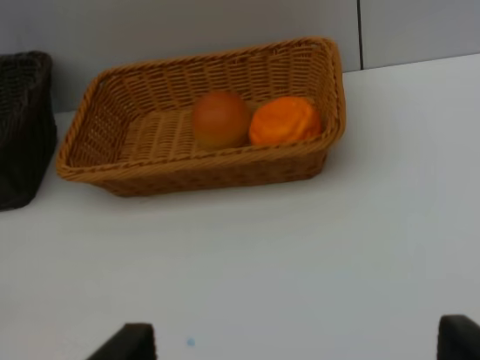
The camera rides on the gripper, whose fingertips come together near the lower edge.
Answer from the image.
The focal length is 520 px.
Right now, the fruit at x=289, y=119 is 16.3in from the gripper tips.
